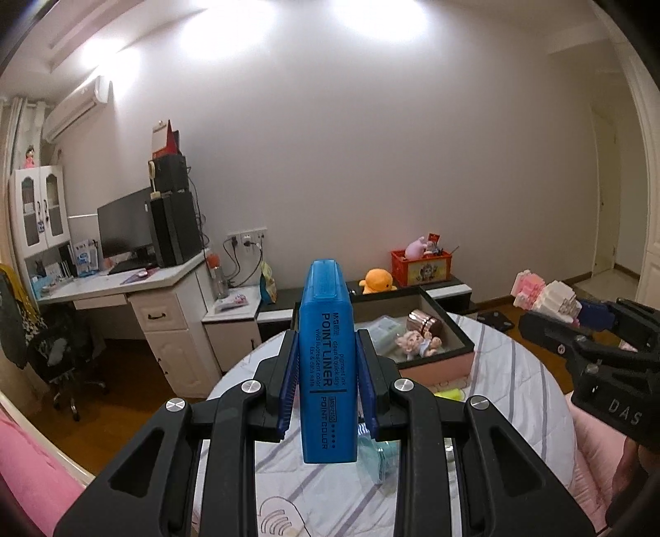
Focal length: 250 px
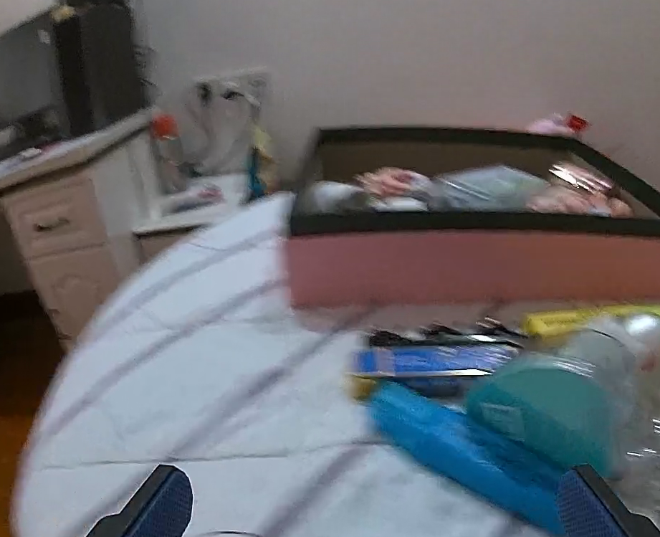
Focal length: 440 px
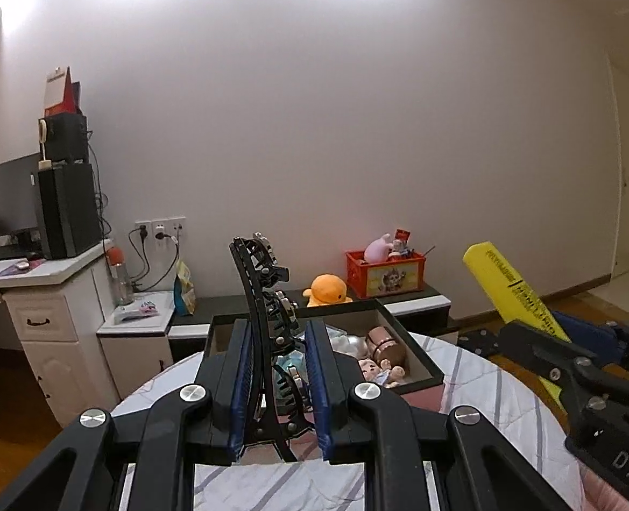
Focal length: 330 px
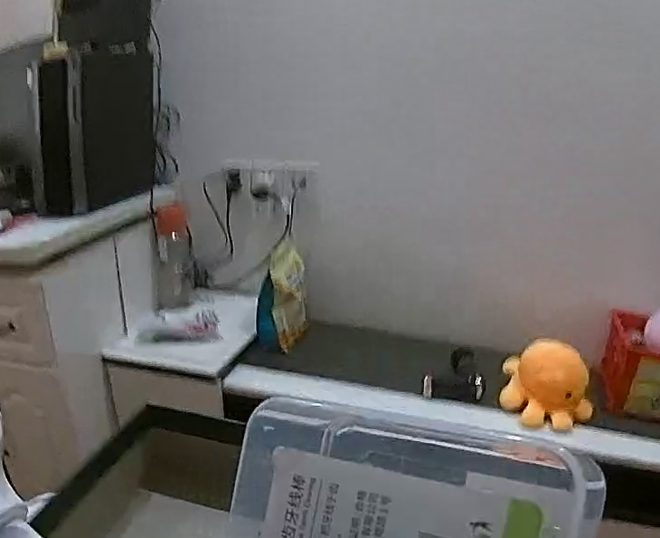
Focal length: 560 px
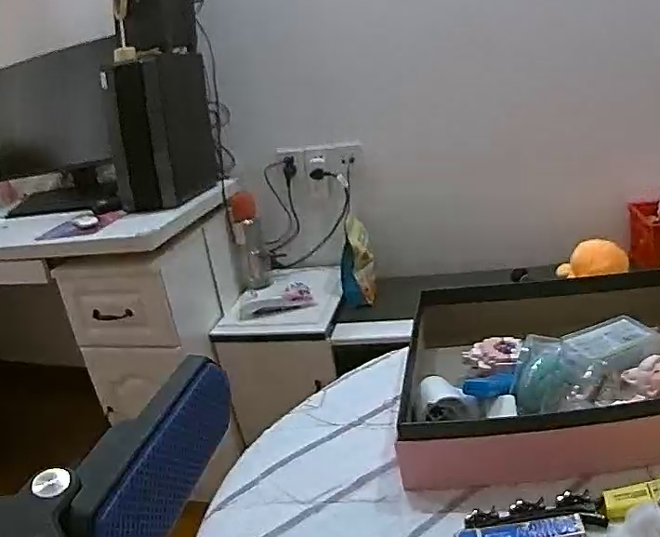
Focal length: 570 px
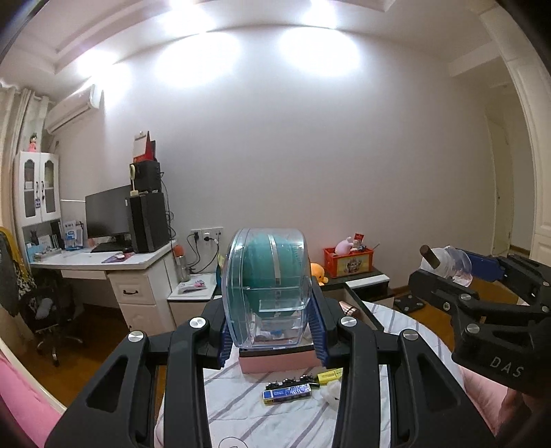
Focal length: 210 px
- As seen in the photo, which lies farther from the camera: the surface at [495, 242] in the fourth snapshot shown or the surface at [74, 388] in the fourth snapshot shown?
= surface at [495, 242] in the fourth snapshot shown
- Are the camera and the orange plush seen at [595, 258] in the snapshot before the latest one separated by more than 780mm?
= yes
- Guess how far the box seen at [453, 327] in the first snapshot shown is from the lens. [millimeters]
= 377
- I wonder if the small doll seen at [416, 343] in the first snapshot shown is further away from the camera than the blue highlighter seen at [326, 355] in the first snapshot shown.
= yes
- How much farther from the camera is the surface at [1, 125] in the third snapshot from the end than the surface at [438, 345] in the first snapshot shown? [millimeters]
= 997
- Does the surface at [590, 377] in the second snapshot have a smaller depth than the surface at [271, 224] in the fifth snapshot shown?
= yes
